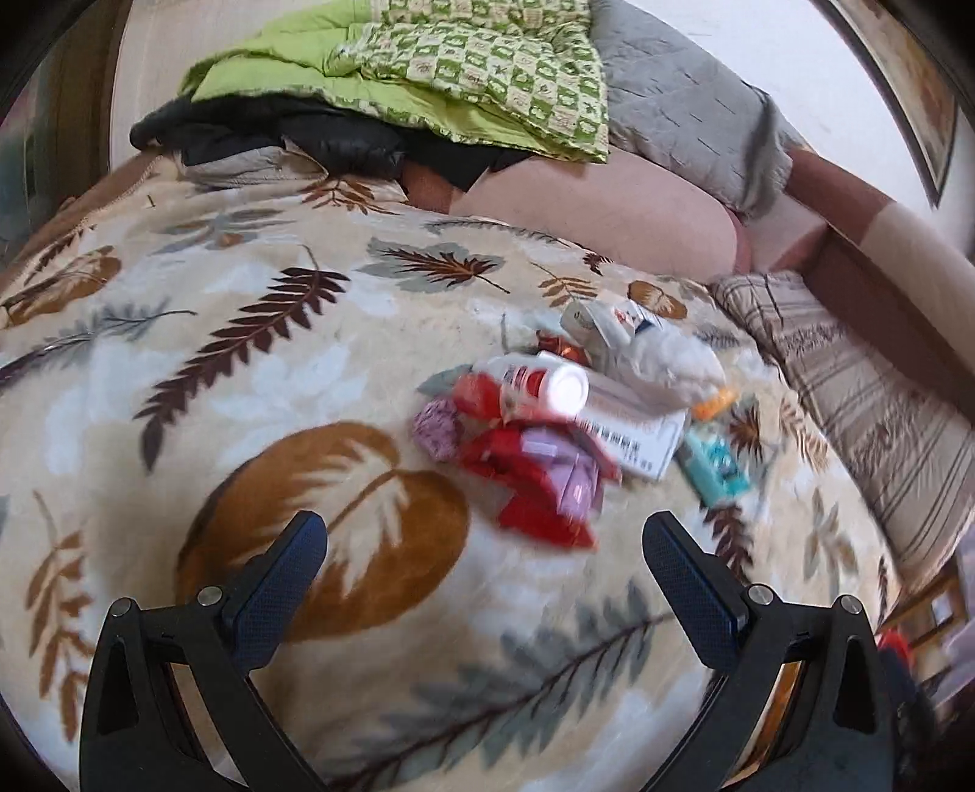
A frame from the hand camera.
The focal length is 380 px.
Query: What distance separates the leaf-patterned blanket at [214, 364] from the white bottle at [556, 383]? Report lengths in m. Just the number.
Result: 0.207
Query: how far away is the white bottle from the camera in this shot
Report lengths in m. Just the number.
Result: 0.189
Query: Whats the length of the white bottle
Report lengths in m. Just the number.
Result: 0.057
